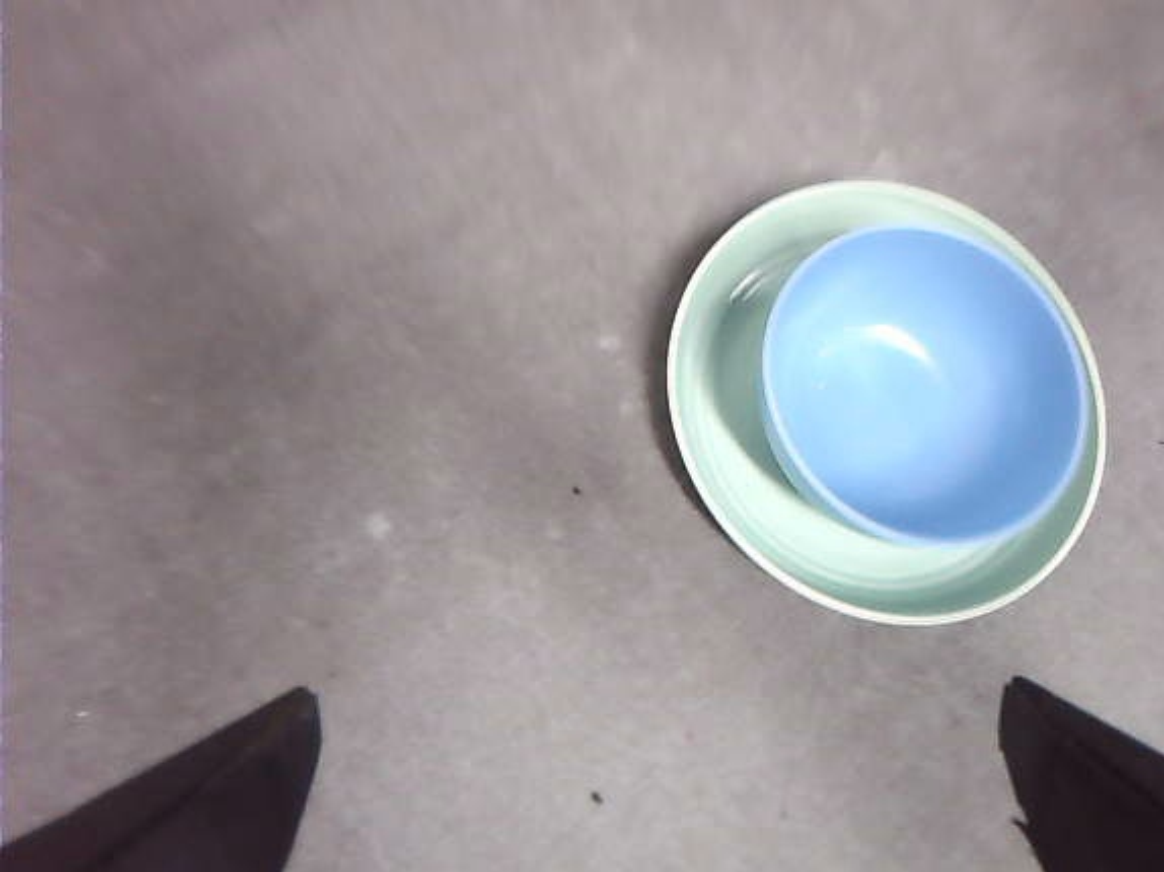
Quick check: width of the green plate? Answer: Approx. 201 millimeters.
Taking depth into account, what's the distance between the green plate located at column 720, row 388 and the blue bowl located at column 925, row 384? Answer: Approx. 98 millimeters.
